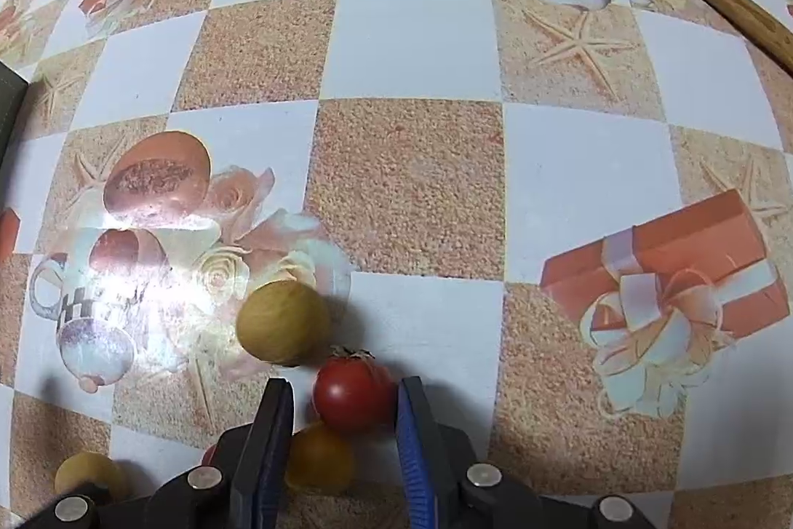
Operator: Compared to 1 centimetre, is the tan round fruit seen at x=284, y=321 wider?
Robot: Yes.
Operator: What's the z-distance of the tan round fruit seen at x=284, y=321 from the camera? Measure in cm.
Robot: 11.8
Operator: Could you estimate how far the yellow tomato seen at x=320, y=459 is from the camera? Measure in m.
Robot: 0.111
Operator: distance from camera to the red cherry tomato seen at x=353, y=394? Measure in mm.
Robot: 111
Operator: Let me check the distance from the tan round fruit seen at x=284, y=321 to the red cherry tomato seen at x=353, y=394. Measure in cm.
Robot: 2.6
